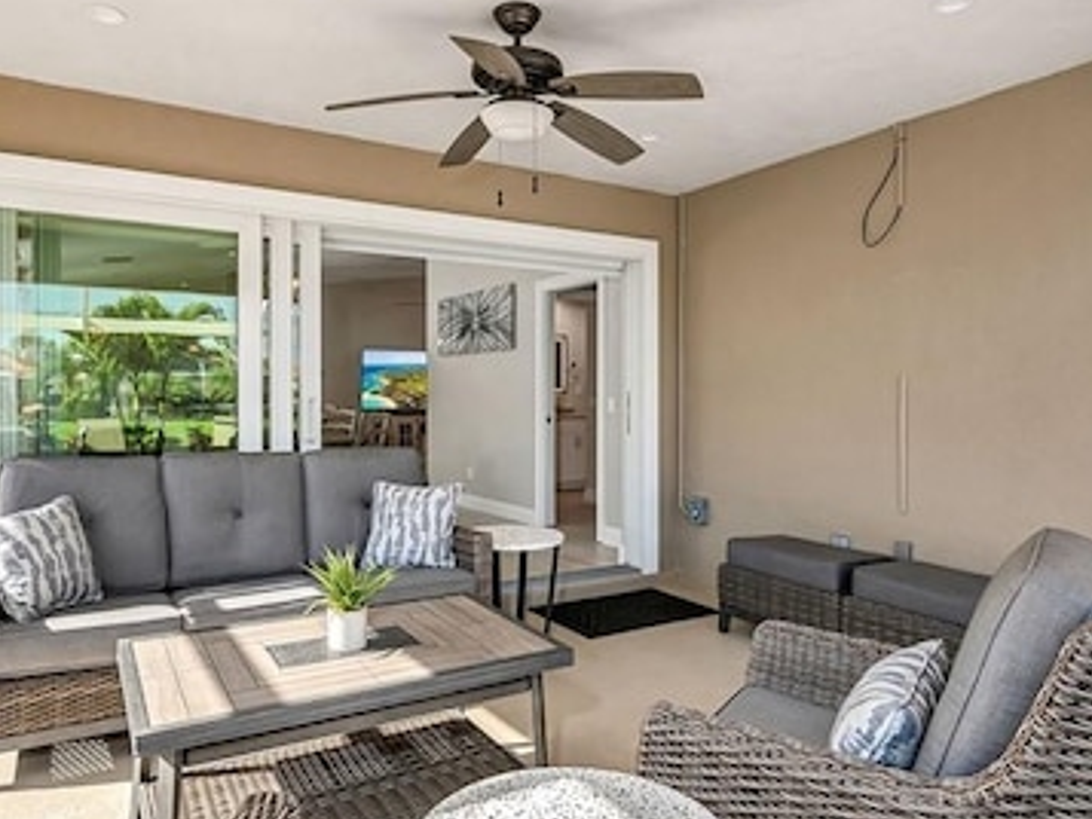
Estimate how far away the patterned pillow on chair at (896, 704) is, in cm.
154.4
